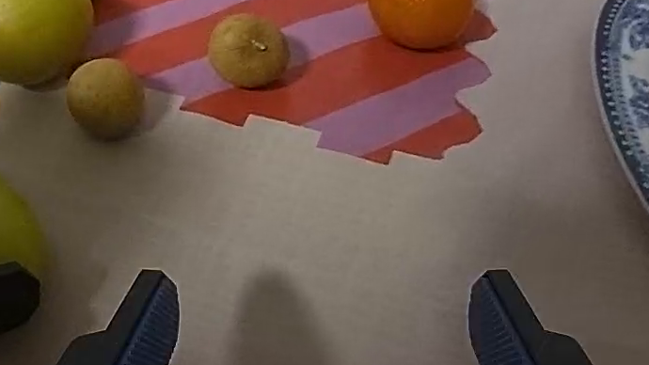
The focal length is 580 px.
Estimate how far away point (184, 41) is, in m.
0.22
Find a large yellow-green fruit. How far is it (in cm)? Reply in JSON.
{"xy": [30, 13], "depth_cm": 18.1}
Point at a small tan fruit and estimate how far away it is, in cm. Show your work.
Location: (249, 51)
Endpoints: (208, 51), (288, 51)
Size in pixels = 288 − 208 = 80 px
Physical size ≈ 2.7 cm
Distance = focal length × physical size / size in pixels = 580 × 2.7 / 80 = 19.6 cm
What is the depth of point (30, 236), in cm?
14.0
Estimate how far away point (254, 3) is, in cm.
23.7
